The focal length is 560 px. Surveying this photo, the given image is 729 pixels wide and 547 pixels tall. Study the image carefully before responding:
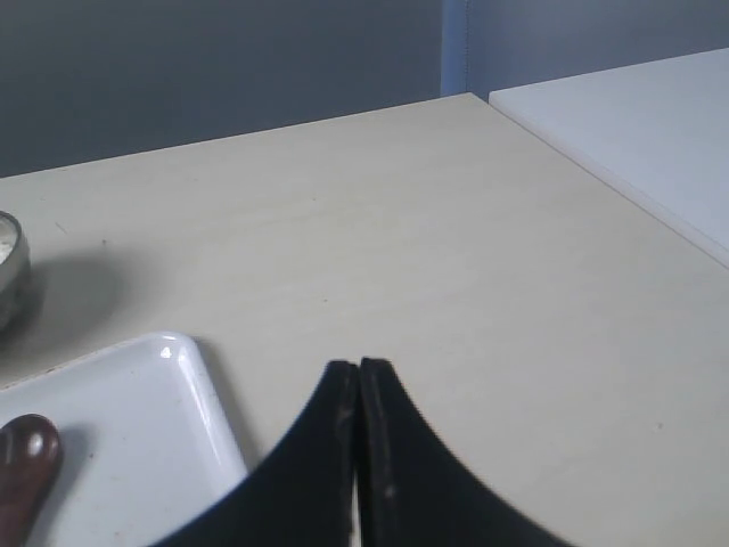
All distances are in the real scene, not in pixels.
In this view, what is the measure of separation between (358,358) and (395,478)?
0.292 metres

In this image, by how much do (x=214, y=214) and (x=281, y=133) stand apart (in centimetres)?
17.6

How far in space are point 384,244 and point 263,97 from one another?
1.707ft

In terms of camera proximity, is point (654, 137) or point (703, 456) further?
point (654, 137)

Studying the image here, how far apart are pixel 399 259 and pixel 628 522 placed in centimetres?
23.6

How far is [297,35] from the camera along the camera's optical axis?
0.869m

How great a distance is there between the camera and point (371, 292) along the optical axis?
0.416 metres

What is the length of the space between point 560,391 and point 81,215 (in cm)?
44.8

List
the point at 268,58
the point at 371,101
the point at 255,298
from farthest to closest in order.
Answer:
the point at 371,101
the point at 268,58
the point at 255,298

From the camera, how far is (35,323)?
41.2cm

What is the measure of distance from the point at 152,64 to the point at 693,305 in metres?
0.733

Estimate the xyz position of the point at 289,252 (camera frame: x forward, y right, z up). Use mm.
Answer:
(464, -61, -2)

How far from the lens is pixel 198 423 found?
0.326m

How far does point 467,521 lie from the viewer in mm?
64

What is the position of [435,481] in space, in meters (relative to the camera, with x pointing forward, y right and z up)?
(0.073, 0.009, -0.030)

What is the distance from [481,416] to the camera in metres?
0.320

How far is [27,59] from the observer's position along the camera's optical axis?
73.8 cm

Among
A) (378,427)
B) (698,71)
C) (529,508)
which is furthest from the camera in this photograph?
(698,71)

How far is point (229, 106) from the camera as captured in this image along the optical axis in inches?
34.50

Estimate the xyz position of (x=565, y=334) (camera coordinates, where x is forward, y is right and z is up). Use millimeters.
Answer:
(368, 132, -55)

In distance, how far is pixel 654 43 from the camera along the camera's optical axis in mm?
1129

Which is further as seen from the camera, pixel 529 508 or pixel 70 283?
pixel 70 283
